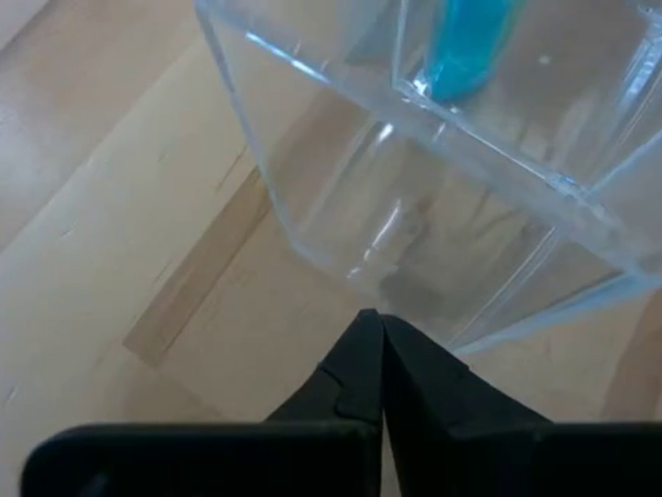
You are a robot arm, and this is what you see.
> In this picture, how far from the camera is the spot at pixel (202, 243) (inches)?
Approximately 5.8in.
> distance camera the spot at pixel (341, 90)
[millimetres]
Approximately 153mm.
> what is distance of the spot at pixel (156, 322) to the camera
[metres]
Approximately 0.138m.
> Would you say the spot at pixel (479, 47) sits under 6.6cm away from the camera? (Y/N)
N.
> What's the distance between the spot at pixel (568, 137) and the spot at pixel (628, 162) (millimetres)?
Approximately 20mm.
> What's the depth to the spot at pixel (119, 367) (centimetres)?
Approximately 13.3cm.
